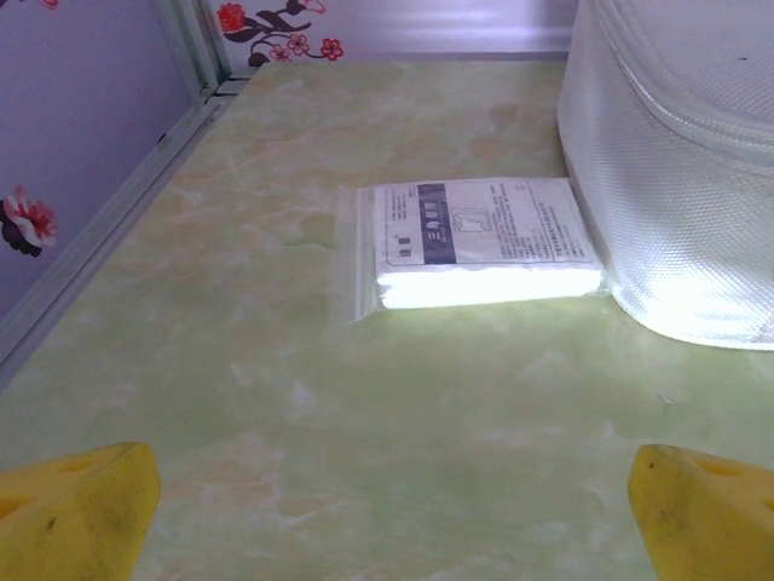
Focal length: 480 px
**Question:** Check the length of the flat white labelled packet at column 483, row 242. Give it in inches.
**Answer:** Maybe 3.6 in.

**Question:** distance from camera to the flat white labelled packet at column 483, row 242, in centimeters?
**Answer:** Around 20.7 cm.

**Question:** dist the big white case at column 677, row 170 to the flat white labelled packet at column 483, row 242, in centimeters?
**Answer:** 7.7 cm

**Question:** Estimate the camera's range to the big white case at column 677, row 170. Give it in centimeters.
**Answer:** Its depth is about 15.4 cm.

